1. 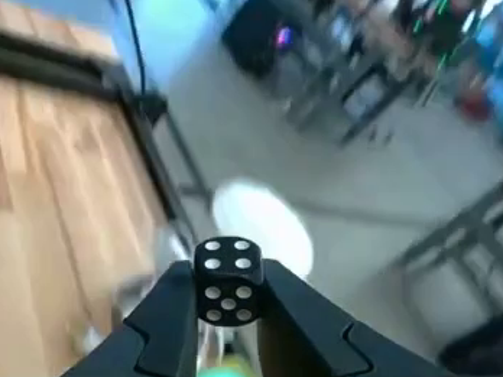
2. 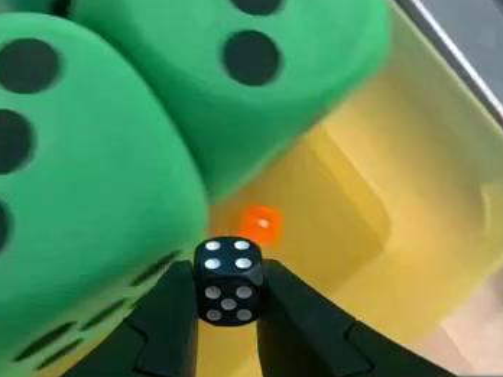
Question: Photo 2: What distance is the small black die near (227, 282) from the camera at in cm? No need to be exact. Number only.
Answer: 10

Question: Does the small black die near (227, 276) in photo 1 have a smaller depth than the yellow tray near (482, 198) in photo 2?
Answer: yes

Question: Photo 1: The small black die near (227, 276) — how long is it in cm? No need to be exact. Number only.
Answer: 2

